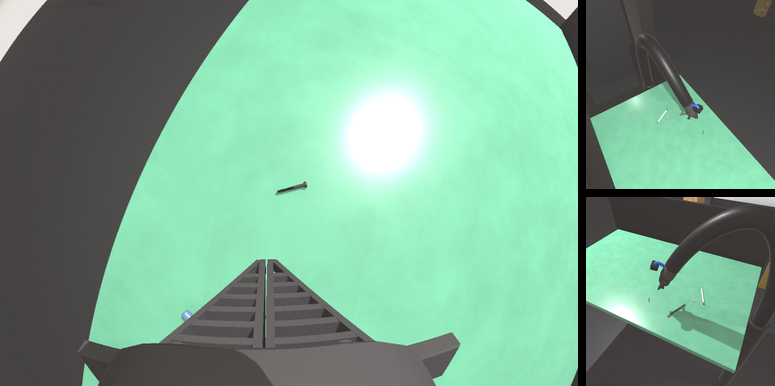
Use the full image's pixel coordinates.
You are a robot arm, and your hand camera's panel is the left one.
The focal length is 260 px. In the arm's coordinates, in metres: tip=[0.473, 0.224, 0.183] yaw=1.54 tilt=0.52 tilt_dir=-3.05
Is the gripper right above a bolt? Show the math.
Bolt: at (293, 187)
Spot straight below the gripper: (278, 257)
Error right in the image ≈ 0.015 m
Error up in the image ≈ 0.057 m
Image right, in the arm's axes = (cos(yaw), sin(yaw)) = (cos(1.54), sin(1.54)) = (0.031, 1.000)
Image up, in the arm's axes = (-sin(yaw), cos(yaw)) = (-1.000, 0.031)
Move = error right × image right + error up × image up = 0.015 × (0.031, 1.000) + 0.057 × (-1.000, 0.031) = (-0.057, 0.017) m
Goal = tip + move = (0.473, 0.224) + (-0.057, 0.017) = (0.416, 0.241) m
Length of the move = √((-0.057)² + 0.017²) = 0.059 m
Lined up (within 0.02 m)? 0.059 ≥ 0.02, so no
